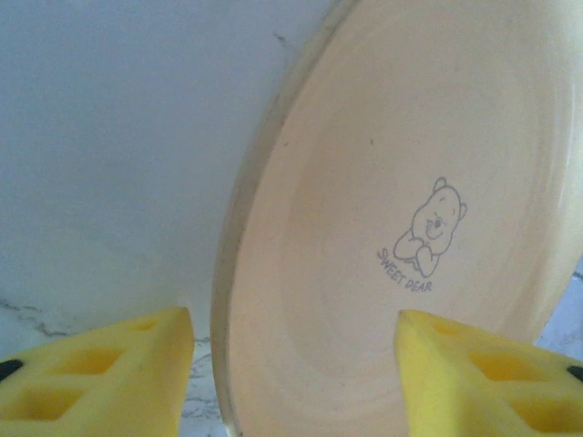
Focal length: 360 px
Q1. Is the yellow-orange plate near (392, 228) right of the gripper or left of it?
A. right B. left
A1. A

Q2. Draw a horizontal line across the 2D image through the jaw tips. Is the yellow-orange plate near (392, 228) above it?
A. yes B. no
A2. A

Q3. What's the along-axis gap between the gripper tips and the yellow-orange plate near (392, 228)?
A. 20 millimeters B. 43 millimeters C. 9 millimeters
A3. B

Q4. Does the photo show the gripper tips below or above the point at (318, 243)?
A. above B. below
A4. B

